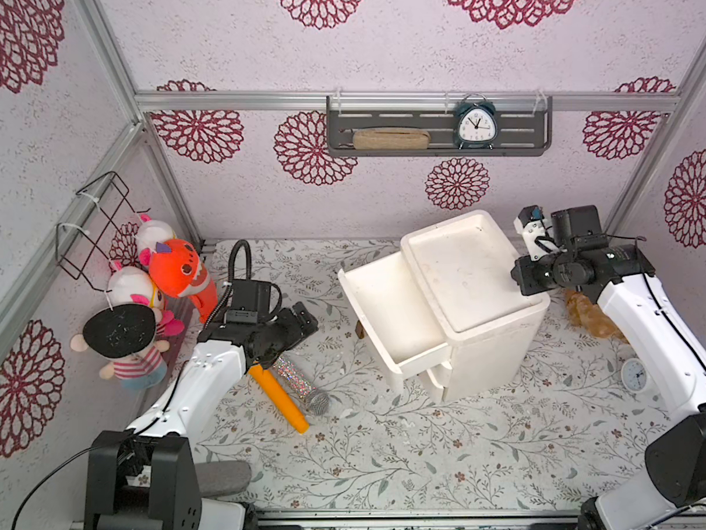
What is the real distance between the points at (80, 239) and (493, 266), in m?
0.756
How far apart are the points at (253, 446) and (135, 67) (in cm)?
81.7
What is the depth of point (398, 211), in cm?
121.3
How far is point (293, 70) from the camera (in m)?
0.913
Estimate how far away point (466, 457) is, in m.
0.860
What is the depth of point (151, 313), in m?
0.852
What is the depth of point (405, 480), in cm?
83.2
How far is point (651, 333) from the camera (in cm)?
50.2
